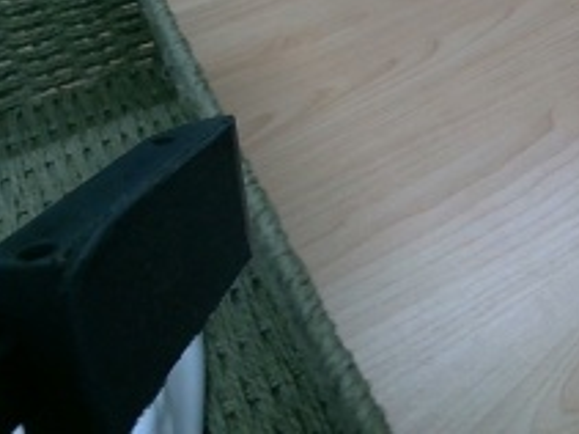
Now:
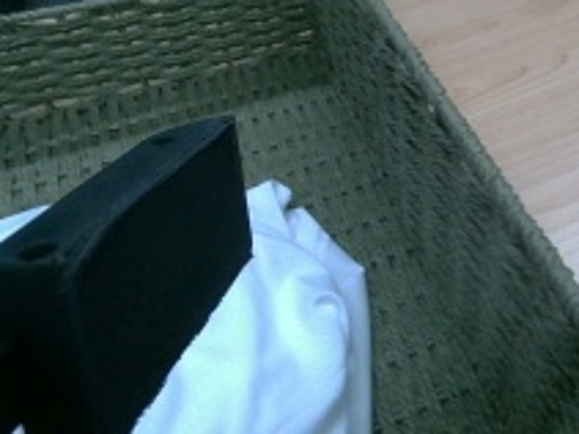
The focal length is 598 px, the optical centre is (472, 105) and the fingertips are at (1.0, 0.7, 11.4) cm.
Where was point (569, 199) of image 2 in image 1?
[435, 200]
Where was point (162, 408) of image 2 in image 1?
out of view
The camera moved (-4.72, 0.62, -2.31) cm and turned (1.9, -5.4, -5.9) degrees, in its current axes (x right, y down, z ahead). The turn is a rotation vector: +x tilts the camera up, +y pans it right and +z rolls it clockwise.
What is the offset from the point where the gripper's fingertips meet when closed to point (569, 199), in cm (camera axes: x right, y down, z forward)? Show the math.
Match in image 1: (435, 200)
Lens distortion: small
Without the rotation = (435, 200) rotated by (-1.9, 5.4, 5.9) degrees = (481, 219)
Shift in x = 481 − 569 = -88 px
Pixels from centre = 481 − 472 = 9 px
Depth = (focal length × move right − pixels from centre × move ahead) / shift = (598 × (-4.72) − 9 × (-2.31)) / (-88) = (-2822.56 − (-20.79)) / (-88) = -2801.77 / (-88) = 31.8 cm
Right of the camera = (x − centre x) × depth / focal length = (569 − 472) × 31.8 / 598 = 5.2 cm
Down from the camera = (y − centre y) × depth / focal length = (199 − 105) × 31.8 / 598 = 5.0 cm
From the fingertips = (right, down, depth) − fingertips = (5.2, 5.0, 31.8) − (1.0, 0.7, 11.4) = (4.2, 4.3, 20.4) cm
Between the fingers? no
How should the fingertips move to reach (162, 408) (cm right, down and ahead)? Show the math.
Match in image 1: out of view, so can't triangulate
Depth by eye ≈ 18.2 cm
Right of the camera ≈ -9.6 cm
Down from the camera ≈ 9.3 cm
From the fingertips = (right, down, depth) − fingertips = (-9.6, 9.3, 18.2) − (1.0, 0.7, 11.4) = (-10.6, 8.6, 6.8) cm
Between the fingers? no
